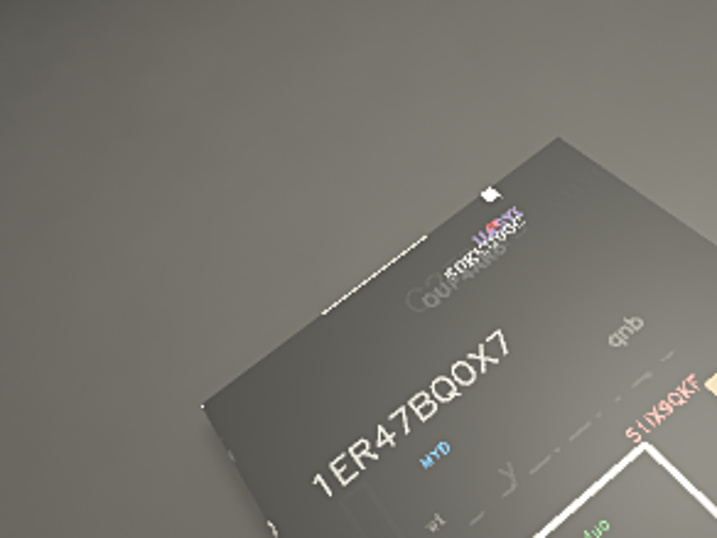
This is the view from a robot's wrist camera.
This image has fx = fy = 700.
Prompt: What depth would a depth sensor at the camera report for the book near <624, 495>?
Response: approximately 158 mm

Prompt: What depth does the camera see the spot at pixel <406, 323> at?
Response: approximately 206 mm

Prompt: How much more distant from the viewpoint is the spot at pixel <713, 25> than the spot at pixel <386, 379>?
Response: approximately 52 mm

